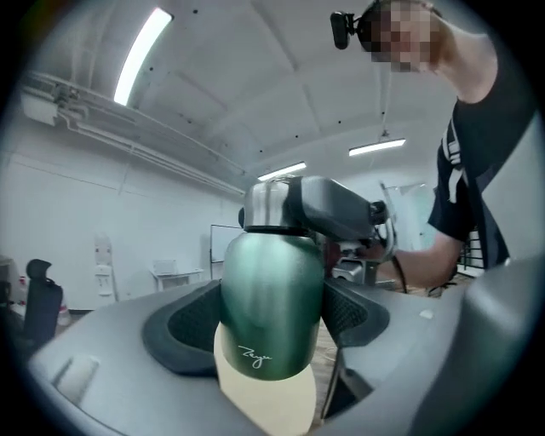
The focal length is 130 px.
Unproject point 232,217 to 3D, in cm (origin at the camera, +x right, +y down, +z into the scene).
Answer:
(-120.4, 2.3, 383.4)

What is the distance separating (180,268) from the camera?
86.54 inches

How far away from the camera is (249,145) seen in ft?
9.960

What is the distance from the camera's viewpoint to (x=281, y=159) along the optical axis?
143.94 inches

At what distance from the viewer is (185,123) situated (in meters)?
2.040

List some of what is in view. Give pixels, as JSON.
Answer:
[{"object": "dark green bottle", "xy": [270, 306]}]

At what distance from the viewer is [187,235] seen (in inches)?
98.15

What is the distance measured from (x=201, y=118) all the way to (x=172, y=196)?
1.720 meters

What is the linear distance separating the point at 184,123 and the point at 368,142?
4.577m

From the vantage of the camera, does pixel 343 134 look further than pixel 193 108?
Yes

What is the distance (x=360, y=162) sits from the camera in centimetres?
318.6

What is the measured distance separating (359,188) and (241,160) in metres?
3.511

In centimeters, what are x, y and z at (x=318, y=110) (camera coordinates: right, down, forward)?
(92.0, -214.7, 206.5)

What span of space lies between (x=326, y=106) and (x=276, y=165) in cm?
228.3

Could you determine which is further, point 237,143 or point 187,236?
point 237,143

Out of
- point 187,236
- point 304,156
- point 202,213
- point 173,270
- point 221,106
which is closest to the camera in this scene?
point 173,270

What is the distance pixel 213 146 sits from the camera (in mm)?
2925

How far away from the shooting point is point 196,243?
2.644m
